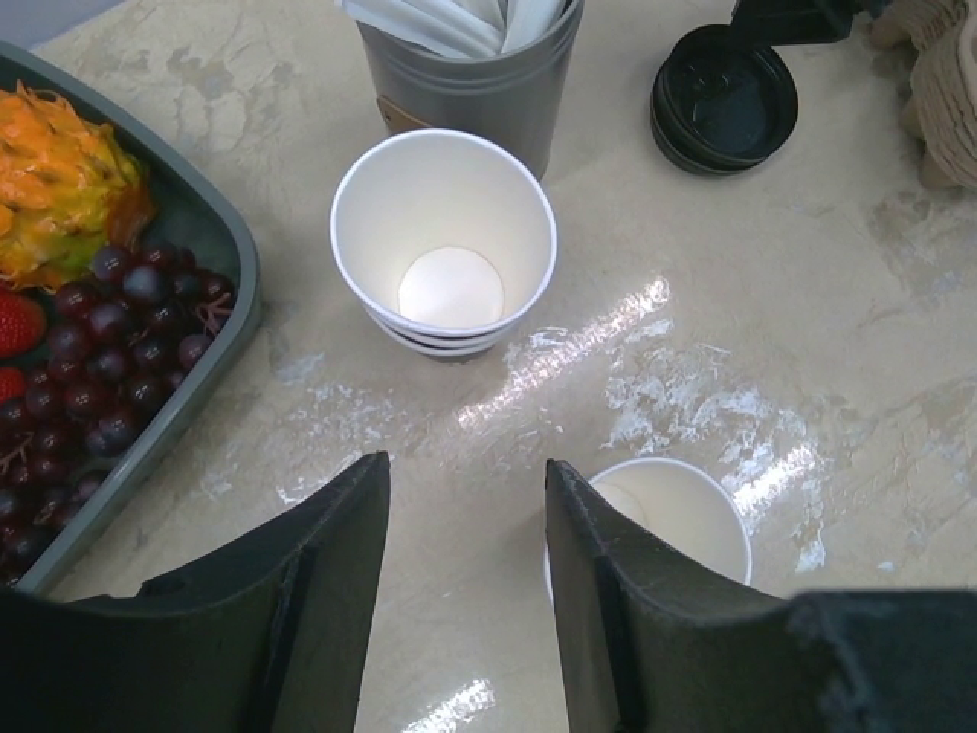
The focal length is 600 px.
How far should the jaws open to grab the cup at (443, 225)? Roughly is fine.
Approx. 93 millimeters.

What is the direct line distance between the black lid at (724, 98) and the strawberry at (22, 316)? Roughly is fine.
Approx. 443 millimeters.

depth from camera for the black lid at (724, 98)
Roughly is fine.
Approx. 384 millimeters.

